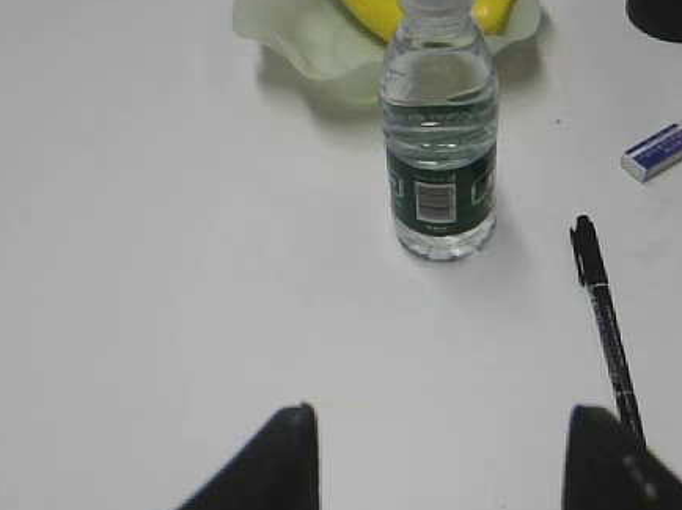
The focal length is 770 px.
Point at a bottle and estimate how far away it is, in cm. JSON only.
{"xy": [440, 82], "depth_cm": 34.3}
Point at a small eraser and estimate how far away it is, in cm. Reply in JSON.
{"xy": [674, 142], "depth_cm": 47.1}
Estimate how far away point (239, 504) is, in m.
0.087
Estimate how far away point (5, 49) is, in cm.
58.5
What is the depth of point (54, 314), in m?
0.429
